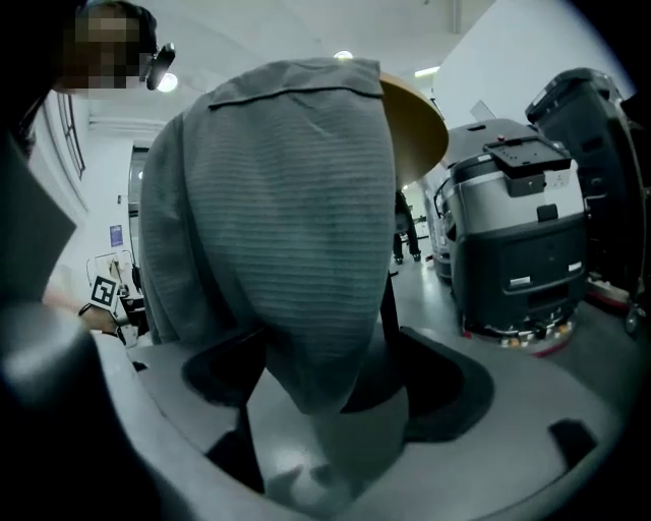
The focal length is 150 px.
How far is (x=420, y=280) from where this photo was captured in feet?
4.162

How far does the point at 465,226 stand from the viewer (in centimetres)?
39.1

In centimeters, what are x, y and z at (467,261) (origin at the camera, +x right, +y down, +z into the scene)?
(46.9, 2.4, 40.9)

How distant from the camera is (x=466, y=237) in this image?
0.392m

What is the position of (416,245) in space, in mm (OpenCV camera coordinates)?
(1152, -107, 1823)

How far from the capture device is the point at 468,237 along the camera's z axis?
384 mm

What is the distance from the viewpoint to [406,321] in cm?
81.6

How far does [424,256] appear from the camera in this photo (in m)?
1.925

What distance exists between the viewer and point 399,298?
1092 millimetres

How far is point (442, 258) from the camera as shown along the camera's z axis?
1.003 m

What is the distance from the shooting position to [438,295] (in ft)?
3.019
